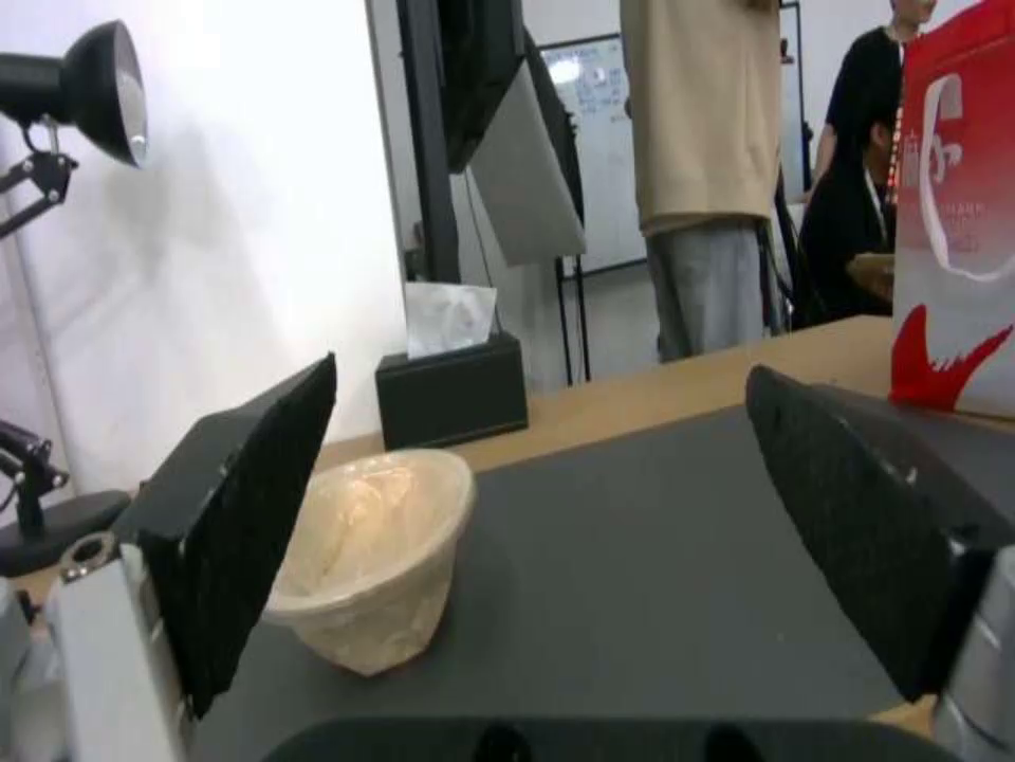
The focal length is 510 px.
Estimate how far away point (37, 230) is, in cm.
74.2
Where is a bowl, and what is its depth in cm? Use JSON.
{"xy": [361, 588], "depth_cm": 26.8}
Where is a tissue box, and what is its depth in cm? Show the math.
Pixel: (442, 400)
Opposite edges: (380, 409), (524, 379)
Apparent size = sqrt((524 - 380)**2 + (409 - 379)**2) = 147 px
Physical size ~ 19.7 cm
Depth = focal length * physical size / apparent size = 510 * 19.7 / 147 = 68.3 cm
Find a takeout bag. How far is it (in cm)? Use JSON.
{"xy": [953, 352], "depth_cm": 49.1}
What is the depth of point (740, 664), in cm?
30.0
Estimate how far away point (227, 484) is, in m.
0.084
